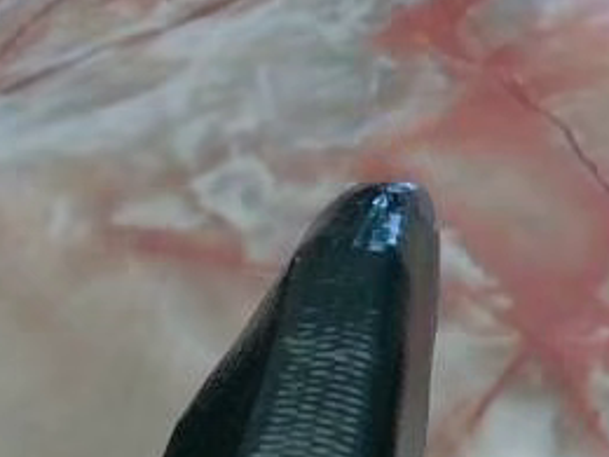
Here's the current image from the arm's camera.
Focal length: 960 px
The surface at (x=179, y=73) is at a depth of 42.6 centimeters.
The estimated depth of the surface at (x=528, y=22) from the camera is 36.0 centimeters.
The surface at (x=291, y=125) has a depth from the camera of 34.8 centimeters.
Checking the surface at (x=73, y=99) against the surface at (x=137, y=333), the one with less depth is the surface at (x=137, y=333).
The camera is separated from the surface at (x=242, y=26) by 44.9 centimeters.
